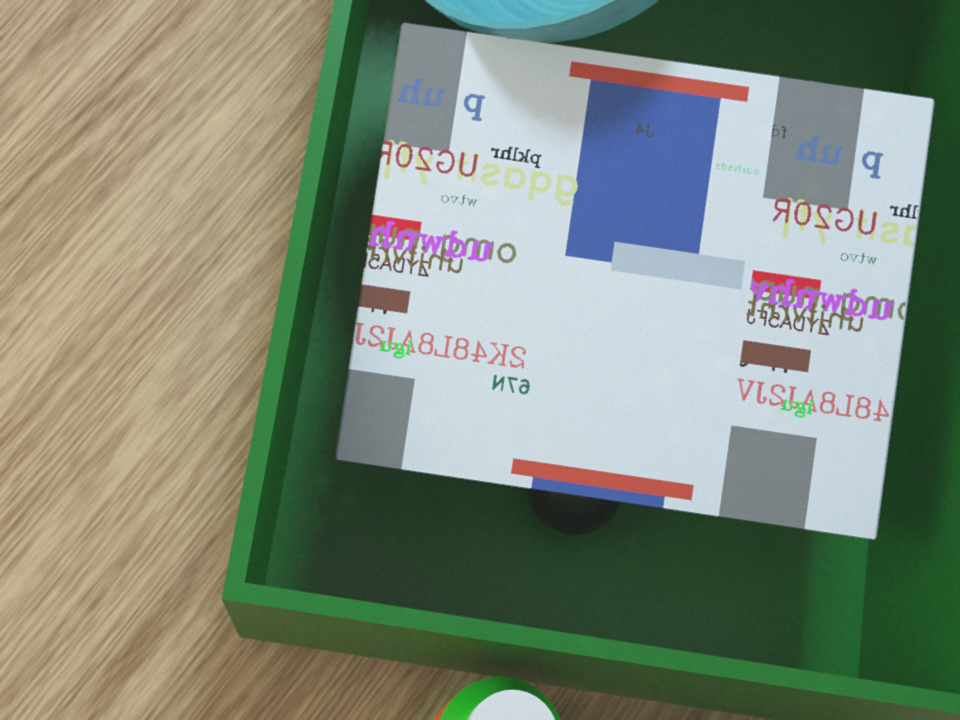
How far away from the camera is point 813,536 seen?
0.684m

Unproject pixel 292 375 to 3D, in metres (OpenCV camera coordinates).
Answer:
(-0.071, 0.006, 0.614)

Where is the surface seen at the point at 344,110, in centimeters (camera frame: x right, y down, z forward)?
(-5.6, -10.3, 66.9)

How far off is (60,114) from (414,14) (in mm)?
163

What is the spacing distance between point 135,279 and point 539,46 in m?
0.210

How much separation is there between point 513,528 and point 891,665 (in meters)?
0.160

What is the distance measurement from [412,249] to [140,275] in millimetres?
156

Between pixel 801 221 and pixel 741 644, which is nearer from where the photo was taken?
pixel 801 221

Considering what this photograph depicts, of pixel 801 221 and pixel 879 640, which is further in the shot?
pixel 879 640

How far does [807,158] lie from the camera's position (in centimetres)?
59.1

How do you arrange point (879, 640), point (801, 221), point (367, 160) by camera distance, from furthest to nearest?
point (367, 160)
point (879, 640)
point (801, 221)

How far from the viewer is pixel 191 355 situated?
683mm

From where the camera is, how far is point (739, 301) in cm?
58.9

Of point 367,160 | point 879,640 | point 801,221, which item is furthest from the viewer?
point 367,160

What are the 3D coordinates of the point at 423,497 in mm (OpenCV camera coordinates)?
(-23, 57, 673)

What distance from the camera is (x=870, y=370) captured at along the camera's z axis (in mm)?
587

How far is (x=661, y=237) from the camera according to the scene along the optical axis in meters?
0.590

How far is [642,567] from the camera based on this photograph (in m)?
0.673

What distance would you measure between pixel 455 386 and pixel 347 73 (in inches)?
5.71

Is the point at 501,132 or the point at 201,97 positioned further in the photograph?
the point at 201,97

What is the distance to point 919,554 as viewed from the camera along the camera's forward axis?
0.619m

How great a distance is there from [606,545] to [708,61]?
22.9 cm

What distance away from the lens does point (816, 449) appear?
1.920 ft
